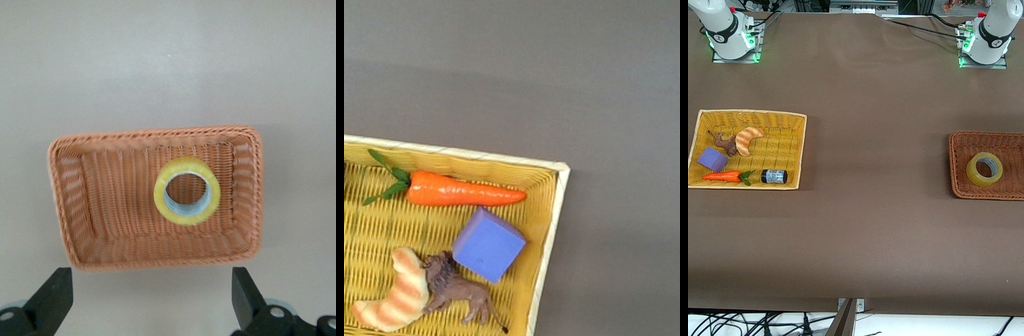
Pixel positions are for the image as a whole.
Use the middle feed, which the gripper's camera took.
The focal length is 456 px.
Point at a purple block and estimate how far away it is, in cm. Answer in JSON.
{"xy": [489, 244], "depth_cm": 53.0}
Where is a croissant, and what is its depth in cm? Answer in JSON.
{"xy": [396, 290], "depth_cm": 57.2}
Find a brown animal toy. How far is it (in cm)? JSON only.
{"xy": [460, 293], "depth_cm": 57.4}
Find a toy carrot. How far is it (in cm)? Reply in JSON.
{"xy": [454, 190], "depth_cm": 54.1}
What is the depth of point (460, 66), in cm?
54.2
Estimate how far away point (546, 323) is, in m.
0.608
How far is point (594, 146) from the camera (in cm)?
56.0
